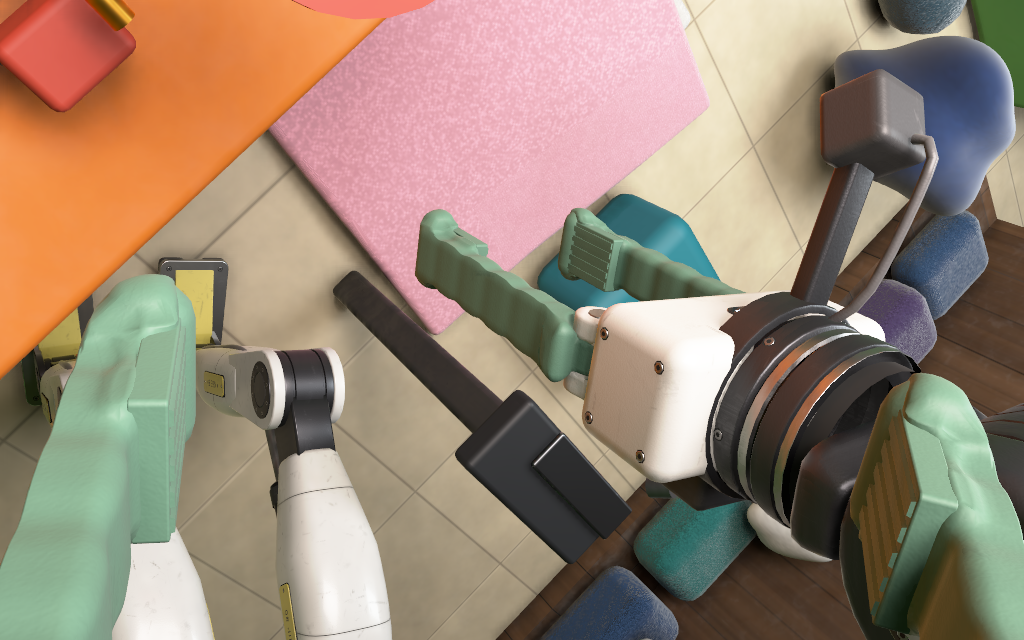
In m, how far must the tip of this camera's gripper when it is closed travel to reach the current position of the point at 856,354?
0.130

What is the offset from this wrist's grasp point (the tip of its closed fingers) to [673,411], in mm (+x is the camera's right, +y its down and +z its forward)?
(44, 12, 100)

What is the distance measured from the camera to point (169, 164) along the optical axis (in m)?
0.713

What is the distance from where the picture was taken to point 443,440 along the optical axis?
6.300 ft

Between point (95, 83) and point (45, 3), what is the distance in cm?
5.3

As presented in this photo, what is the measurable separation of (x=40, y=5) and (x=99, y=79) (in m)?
0.053

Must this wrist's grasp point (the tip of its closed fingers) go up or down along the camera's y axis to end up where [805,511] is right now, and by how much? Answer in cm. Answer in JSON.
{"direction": "down", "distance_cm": 3.7}

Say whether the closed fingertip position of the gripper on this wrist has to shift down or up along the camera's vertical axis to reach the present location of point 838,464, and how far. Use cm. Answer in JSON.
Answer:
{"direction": "down", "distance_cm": 2.3}

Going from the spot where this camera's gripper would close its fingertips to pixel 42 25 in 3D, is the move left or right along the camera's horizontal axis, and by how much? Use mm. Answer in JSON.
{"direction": "left", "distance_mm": 290}

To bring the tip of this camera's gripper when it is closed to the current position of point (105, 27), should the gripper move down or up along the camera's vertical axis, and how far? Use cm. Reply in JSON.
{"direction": "up", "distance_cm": 19.9}

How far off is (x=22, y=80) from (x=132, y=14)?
91mm

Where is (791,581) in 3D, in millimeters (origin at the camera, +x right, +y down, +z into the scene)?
(674, 630, 2240)

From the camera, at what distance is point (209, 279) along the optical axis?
4.901 feet

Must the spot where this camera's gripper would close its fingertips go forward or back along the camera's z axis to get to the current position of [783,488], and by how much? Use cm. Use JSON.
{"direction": "forward", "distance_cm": 9.7}

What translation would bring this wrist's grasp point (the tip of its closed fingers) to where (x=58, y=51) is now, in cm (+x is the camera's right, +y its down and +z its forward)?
(-28.5, -18.1, 40.0)

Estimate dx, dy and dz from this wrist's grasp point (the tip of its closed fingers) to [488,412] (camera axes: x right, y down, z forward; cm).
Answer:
(-3.6, 10.9, 107.0)

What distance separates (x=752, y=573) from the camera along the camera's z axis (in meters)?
2.303

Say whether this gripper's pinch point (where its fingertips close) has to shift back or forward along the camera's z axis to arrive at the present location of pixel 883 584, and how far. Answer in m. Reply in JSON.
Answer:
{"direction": "back", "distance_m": 0.031}

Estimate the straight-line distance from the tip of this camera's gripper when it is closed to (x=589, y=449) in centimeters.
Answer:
201.5

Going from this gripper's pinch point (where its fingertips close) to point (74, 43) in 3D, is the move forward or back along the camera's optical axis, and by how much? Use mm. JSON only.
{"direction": "forward", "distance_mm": 403}
